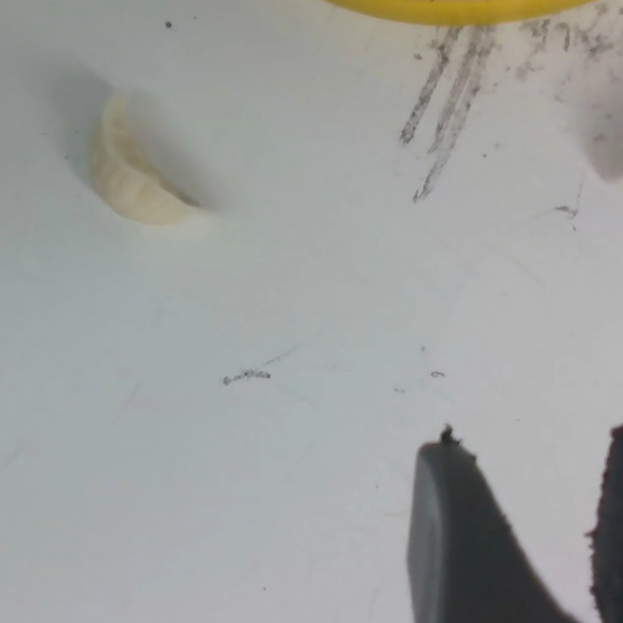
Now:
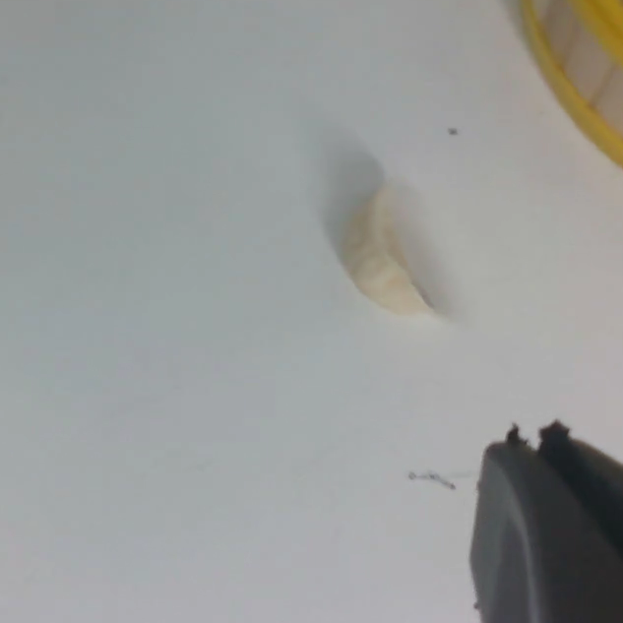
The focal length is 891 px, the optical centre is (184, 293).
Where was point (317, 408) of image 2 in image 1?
[113, 345]
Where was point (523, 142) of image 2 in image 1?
[235, 11]
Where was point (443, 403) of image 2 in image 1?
[235, 295]
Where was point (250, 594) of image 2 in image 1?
[99, 560]
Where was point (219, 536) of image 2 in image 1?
[51, 512]
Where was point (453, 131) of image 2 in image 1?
[168, 24]
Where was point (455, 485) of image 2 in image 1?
[269, 373]
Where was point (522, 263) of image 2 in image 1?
[270, 130]
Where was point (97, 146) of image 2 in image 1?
out of view
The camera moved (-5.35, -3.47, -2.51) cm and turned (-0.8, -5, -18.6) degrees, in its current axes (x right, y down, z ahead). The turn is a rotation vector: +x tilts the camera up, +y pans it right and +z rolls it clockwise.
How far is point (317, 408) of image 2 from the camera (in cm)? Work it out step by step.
Match in image 1: (113, 345)
Lens distortion: small
With the camera's turn undone = (113, 345) rotated by (0.8, 5, 18.6) degrees = (179, 320)
Shift in x = 179 − 317 = -138 px
Pixels from centre = 179 − 184 = -5 px
Depth = (focal length × move right − pixels from centre × move ahead) / shift = (891 × (-5.35) − (-5) × (-2.51)) / (-138) = (-4766.85 − 12.55) / (-138) = -4779.4 / (-138) = 34.6 cm
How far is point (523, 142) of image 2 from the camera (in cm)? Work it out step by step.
Match in image 1: (235, 11)
Lens distortion: small
With the camera's turn undone = (235, 11) rotated by (0.8, 5, 18.6) degrees = (404, 38)
Shift in x = 404 − 523 = -119 px
Pixels from centre = 404 − 184 = 220 px
Depth = (focal length × move right − pixels from centre × move ahead) / shift = (891 × (-5.35) − 220 × (-2.51)) / (-119) = (-4766.85 − (-552.2)) / (-119) = -4214.65 / (-119) = 35.4 cm
